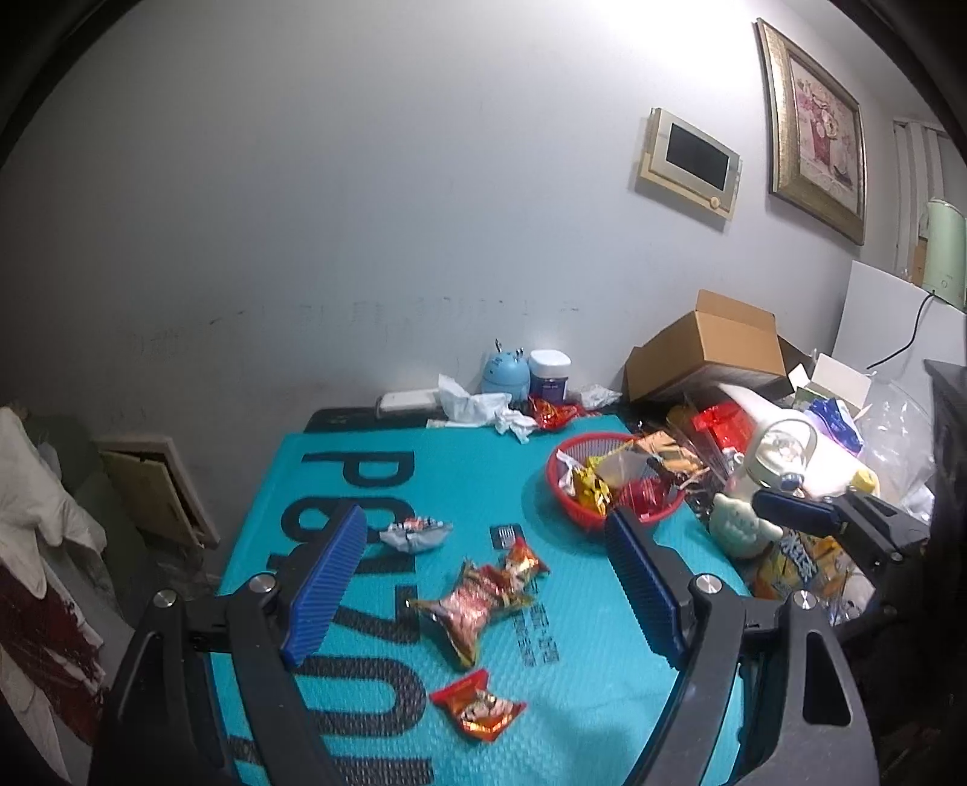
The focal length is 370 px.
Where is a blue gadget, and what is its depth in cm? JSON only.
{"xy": [505, 372], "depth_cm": 61.8}
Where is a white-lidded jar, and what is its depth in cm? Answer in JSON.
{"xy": [550, 375], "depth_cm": 63.6}
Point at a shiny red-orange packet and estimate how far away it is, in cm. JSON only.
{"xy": [523, 565], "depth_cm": 34.4}
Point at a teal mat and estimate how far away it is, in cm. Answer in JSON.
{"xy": [374, 478], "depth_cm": 49.2}
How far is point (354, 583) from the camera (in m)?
0.34
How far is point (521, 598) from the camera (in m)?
0.32
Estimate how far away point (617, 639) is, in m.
0.29
